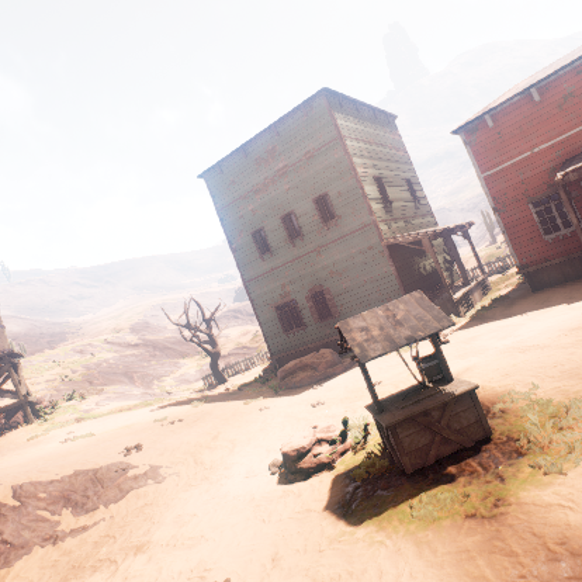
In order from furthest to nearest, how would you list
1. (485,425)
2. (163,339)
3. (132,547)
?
(163,339) → (132,547) → (485,425)

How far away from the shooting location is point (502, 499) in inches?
201

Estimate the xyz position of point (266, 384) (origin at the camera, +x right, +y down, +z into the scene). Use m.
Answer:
(-1.08, 4.33, 21.77)

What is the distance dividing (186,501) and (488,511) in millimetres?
6637

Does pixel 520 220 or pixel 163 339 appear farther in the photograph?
pixel 163 339

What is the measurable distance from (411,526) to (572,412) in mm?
2862

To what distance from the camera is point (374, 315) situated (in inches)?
282

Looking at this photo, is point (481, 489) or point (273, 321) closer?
point (481, 489)

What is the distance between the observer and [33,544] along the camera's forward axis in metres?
9.89

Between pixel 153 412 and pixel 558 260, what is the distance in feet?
55.9

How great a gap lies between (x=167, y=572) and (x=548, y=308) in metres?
11.8

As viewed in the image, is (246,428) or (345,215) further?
(345,215)

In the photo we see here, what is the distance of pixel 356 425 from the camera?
9.31m

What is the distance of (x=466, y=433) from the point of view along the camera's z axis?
262 inches

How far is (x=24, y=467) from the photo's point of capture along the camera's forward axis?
41.2 feet

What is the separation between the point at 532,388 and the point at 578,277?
1062 cm

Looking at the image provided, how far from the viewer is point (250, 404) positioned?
16.2 metres

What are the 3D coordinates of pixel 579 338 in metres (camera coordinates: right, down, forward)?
(6.10, 0.97, 9.18)

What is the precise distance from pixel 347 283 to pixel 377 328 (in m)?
13.1

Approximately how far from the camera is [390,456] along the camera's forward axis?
25.0 ft

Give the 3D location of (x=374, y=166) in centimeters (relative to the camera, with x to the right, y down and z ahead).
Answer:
(398, -589, 2054)

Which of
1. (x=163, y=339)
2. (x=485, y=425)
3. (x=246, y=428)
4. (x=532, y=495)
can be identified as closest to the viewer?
(x=532, y=495)

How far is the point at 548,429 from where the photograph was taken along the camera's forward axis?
5.95 meters
